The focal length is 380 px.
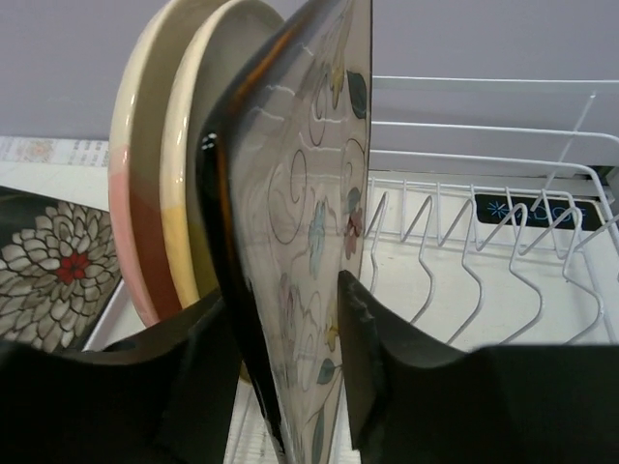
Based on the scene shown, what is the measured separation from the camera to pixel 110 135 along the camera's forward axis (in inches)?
5.21

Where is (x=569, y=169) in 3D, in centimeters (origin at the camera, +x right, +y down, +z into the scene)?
(25.3, -6.6, 36.6)

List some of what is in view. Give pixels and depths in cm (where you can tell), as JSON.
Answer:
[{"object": "square floral plate", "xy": [309, 222]}, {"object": "pink-cream plate", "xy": [131, 193], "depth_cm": 12.9}, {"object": "yellow-cream plate", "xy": [189, 193]}]

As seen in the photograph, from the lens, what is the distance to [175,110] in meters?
0.133

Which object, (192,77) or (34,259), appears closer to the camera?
(192,77)

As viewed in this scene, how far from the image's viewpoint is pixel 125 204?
129mm

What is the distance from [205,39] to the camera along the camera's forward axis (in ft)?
0.463

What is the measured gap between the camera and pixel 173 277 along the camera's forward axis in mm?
141

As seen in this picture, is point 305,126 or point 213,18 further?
point 213,18

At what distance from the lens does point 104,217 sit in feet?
1.042

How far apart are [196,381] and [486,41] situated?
0.325m

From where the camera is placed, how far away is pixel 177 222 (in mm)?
131

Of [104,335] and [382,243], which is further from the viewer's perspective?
[382,243]

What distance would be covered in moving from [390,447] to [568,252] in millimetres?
322

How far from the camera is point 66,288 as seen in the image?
298 millimetres

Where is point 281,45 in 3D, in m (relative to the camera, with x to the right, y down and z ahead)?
(-0.007, -0.051, 0.101)

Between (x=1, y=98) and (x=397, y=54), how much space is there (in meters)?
0.399

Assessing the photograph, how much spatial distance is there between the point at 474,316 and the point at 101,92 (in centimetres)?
40.0
